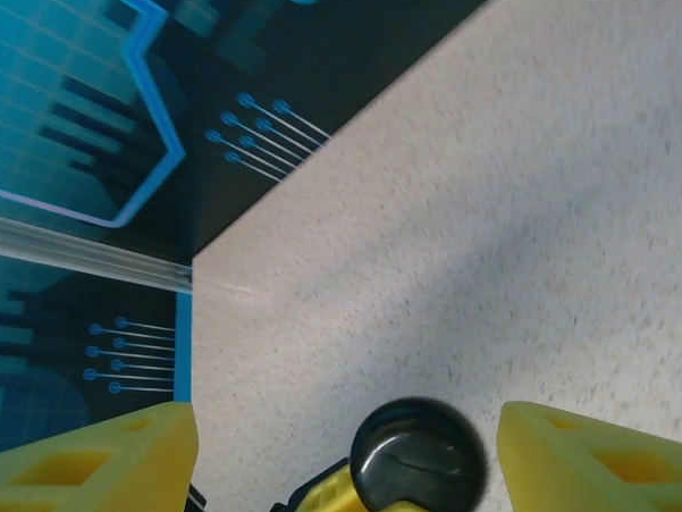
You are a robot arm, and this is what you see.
Q1. how far away is point x=337, y=372 from point x=22, y=275
I need it in inches. No need to be exact. Number only.
A1. 21

Q2. I want to know how far point x=22, y=275 is from the camera. I need it in inches. No need to be exact. Number only.
A2. 27

Q3. the depth at point x=301, y=260 (inches)? No need to be exact. Number only.
A3. 23

Q4. What's the z-distance of point x=277, y=45 from the camera (inches)? No need to be exact. Number only.
A4. 19

Q5. Between point x=168, y=145 and point x=337, y=372, what's closest to the camera?
A5. point x=337, y=372

Q6. distance from camera to point x=275, y=203 (inches)? No need to be exact. Number only.
A6. 26

